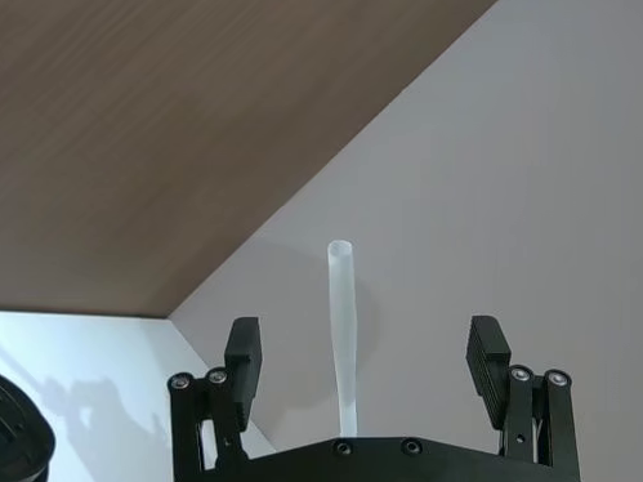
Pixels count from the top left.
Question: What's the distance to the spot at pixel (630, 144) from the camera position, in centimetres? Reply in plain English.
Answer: The spot at pixel (630, 144) has a depth from the camera of 65.8 centimetres.

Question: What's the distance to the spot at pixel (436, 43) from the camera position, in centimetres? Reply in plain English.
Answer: The spot at pixel (436, 43) has a depth from the camera of 72.4 centimetres.

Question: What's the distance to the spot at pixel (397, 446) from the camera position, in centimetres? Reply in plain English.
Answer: The spot at pixel (397, 446) has a depth from the camera of 11.6 centimetres.

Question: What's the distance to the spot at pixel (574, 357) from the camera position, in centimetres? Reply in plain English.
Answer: The spot at pixel (574, 357) has a depth from the camera of 64.8 centimetres.

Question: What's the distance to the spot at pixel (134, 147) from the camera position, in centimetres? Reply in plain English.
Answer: The spot at pixel (134, 147) has a depth from the camera of 45.6 centimetres.

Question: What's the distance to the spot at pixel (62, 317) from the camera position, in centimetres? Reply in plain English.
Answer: The spot at pixel (62, 317) has a depth from the camera of 58.8 centimetres.

